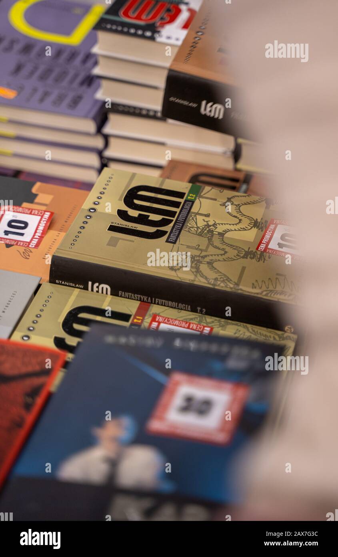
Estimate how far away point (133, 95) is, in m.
1.450
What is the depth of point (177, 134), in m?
1.457
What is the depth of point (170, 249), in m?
1.163
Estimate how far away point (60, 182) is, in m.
1.513
